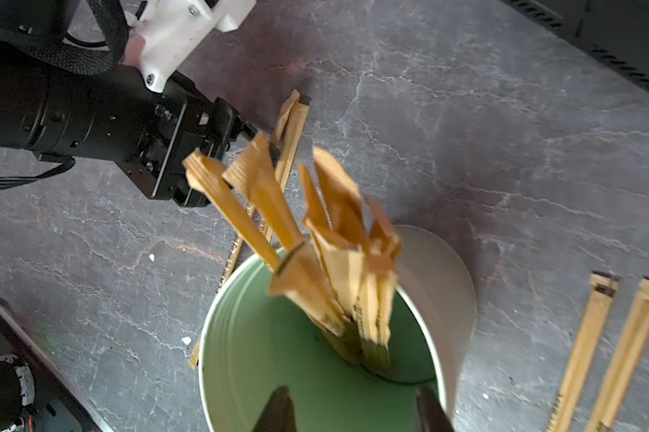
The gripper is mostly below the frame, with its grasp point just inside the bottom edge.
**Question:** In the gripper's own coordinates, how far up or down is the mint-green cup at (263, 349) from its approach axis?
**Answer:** Down 0.082m.

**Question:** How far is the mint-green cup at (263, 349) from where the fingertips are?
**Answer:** About 0.134m.

